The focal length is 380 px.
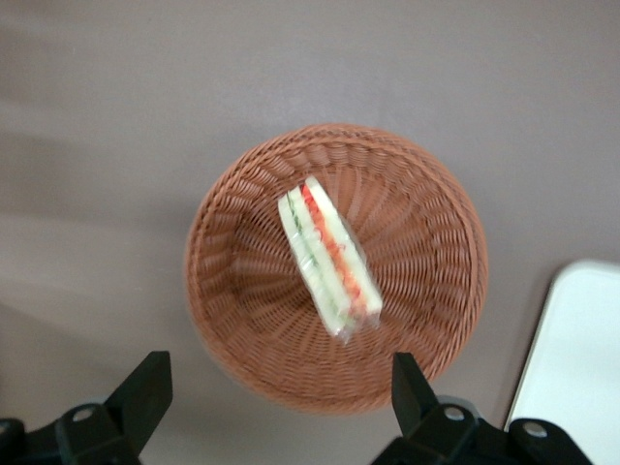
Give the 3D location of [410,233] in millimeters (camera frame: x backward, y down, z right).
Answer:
(-395, -4, 103)

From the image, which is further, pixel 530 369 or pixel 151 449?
pixel 151 449

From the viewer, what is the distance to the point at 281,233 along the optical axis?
391mm

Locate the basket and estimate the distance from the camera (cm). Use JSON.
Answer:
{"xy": [407, 266], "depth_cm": 40.2}

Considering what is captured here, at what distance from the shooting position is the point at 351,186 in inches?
15.23

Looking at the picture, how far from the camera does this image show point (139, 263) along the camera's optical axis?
1.363ft

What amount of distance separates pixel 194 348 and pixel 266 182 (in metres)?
0.213

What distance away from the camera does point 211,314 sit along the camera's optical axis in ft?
1.254

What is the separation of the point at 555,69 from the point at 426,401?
401 mm

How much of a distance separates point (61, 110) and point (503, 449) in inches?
18.15

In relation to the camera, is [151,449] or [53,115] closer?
[53,115]

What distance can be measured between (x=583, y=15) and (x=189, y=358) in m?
0.548

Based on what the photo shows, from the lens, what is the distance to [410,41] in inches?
14.60

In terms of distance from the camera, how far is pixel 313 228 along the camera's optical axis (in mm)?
334

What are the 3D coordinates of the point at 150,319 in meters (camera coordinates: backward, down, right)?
(-0.428, 0.093, -0.185)

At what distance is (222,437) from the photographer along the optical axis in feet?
1.501

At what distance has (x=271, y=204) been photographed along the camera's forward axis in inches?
15.28

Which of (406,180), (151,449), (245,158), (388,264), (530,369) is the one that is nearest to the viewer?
(245,158)
